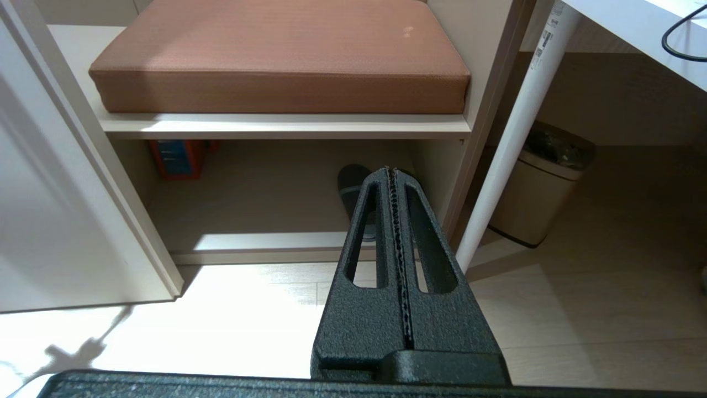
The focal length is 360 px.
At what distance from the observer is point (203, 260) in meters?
0.923

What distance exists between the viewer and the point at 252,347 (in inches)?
31.21

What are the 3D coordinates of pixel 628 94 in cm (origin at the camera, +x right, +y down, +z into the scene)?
(97.0, -37.6, 124.1)

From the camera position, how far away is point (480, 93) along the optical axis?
2.074ft

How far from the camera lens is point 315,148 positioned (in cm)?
117.1

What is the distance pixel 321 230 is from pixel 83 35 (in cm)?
78.6

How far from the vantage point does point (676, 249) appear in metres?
1.029

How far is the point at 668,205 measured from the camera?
3.759 ft

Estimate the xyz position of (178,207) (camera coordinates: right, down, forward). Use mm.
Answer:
(-486, 16, 983)

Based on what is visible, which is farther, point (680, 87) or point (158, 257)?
point (680, 87)

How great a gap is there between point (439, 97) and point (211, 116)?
1.434 ft

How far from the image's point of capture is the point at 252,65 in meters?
0.635

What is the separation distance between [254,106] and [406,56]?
0.306 meters

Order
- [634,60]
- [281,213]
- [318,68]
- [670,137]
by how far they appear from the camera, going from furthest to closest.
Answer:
[670,137]
[634,60]
[281,213]
[318,68]

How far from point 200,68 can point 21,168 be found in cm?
32.0

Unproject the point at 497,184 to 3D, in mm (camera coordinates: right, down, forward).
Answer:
(270, -31, 669)

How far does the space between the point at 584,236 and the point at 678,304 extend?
0.860 ft

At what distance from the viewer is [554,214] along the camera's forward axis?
905 mm

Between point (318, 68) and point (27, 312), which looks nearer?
point (318, 68)

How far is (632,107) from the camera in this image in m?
1.281

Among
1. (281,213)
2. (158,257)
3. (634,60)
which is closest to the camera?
(158,257)

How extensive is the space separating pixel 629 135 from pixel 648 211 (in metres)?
0.414
